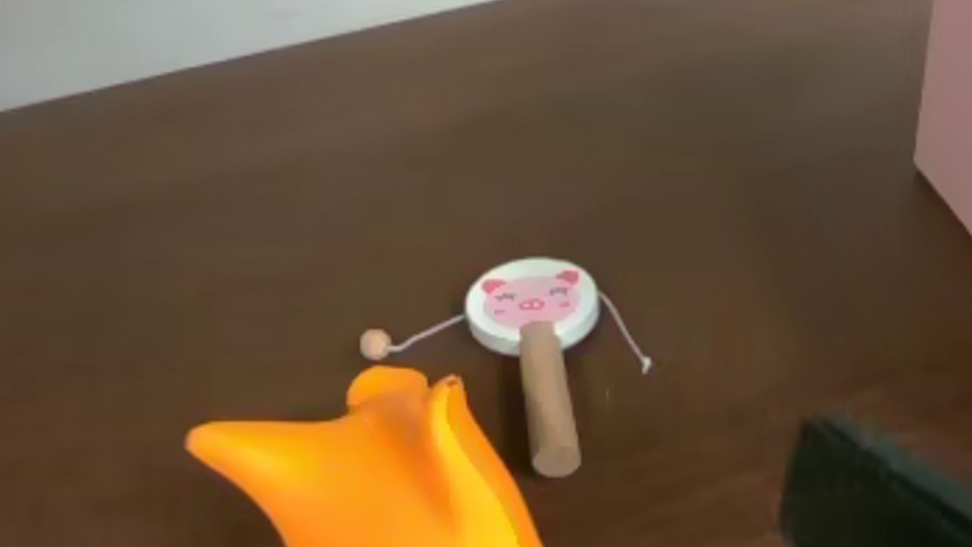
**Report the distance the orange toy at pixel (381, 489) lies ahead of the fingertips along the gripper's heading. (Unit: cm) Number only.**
9.3

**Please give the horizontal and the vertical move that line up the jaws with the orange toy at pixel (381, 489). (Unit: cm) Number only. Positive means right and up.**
(+0.5, -10.3)

